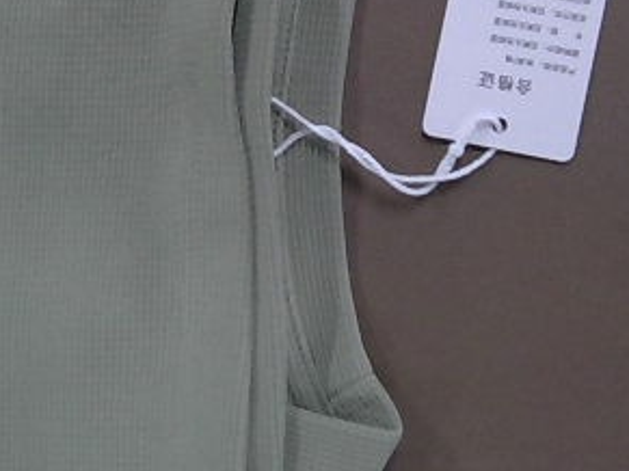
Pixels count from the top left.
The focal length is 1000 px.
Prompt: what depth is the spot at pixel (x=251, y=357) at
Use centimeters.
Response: 27.3 centimeters

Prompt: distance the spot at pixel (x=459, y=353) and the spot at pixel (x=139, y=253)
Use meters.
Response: 0.091 meters

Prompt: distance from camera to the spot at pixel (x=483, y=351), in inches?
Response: 10.4 inches

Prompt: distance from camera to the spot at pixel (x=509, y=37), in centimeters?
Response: 25.8 centimeters

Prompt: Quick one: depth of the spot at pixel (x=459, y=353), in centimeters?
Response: 26.6 centimeters

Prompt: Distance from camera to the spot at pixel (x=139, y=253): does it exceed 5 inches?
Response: yes

